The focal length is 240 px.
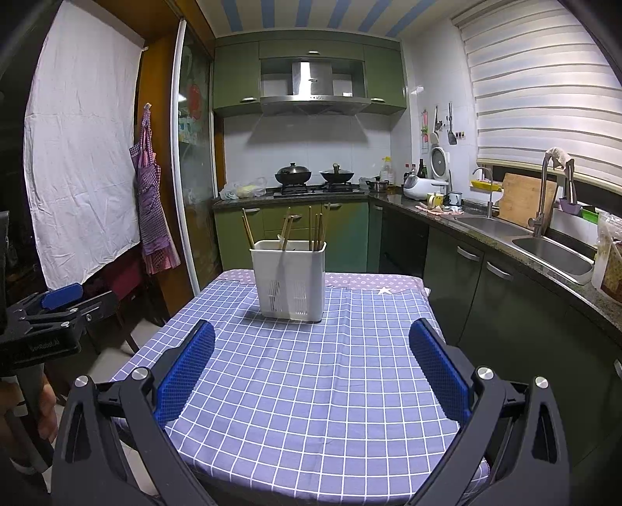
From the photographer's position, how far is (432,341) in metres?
0.090

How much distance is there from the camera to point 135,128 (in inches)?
41.29

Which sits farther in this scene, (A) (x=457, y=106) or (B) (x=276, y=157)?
(B) (x=276, y=157)

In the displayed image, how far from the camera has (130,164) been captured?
1.071m

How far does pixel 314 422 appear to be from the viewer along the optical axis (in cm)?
26.8

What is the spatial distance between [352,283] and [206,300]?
1.302 ft

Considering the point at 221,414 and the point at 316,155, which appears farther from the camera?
the point at 316,155

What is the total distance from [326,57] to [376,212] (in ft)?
4.895

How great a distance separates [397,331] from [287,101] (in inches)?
76.09

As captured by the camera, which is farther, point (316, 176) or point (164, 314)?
point (316, 176)

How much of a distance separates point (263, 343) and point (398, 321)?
0.282 meters

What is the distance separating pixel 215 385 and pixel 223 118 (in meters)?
2.429

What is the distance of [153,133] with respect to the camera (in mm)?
1089

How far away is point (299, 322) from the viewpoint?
494mm

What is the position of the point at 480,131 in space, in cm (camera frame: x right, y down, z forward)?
(119.1, -87.2, 117.3)

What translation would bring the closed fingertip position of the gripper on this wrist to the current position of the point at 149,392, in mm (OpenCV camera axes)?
(-58, 12, -68)

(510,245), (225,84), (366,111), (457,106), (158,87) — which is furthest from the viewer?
(366,111)

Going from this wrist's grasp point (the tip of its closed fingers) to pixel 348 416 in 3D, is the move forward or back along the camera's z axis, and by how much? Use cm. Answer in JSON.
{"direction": "forward", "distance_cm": 14.5}

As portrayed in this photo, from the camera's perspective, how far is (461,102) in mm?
1218

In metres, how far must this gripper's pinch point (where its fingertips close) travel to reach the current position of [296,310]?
0.369

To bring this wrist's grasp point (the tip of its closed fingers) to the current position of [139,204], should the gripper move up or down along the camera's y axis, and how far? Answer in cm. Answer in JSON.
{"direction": "up", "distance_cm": 35.1}

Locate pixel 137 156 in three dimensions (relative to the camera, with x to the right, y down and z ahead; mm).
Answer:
(-1042, -612, 1085)

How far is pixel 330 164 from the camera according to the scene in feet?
7.582

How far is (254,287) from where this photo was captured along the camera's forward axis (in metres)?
0.649

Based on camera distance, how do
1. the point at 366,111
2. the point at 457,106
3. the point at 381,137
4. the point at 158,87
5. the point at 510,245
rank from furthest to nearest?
1. the point at 381,137
2. the point at 366,111
3. the point at 457,106
4. the point at 158,87
5. the point at 510,245

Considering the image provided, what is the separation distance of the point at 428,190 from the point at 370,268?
0.859 metres

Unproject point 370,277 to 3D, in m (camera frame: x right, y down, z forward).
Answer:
(0.177, 0.059, 0.676)
